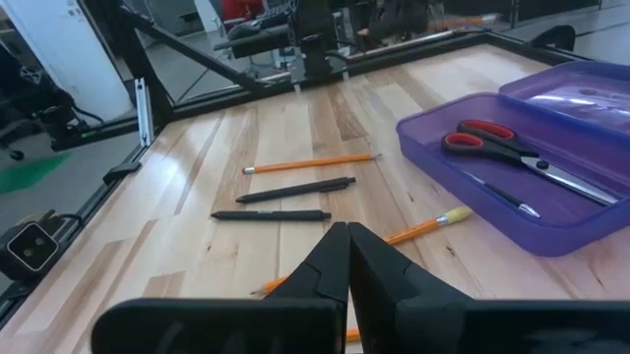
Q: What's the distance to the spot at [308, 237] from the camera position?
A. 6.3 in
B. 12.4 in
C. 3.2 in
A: B
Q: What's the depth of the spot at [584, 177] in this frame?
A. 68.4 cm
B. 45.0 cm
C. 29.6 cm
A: C
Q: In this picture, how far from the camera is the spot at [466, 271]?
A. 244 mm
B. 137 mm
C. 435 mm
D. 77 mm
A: A
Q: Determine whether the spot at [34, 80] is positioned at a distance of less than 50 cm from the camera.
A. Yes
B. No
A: B
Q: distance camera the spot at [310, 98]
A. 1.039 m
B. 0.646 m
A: B
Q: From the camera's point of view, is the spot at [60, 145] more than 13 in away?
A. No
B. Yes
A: B
